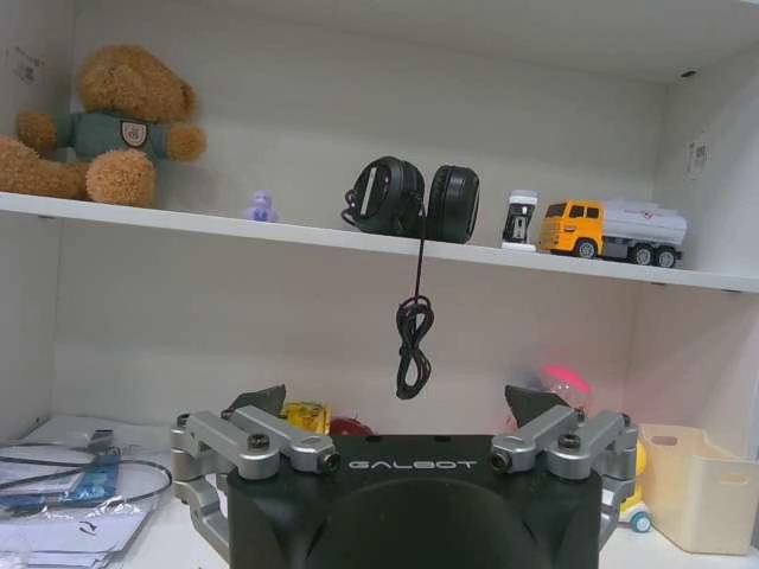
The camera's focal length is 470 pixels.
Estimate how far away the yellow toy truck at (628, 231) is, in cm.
70.7
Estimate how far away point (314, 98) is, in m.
0.729
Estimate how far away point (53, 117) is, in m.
0.597
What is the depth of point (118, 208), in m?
0.484
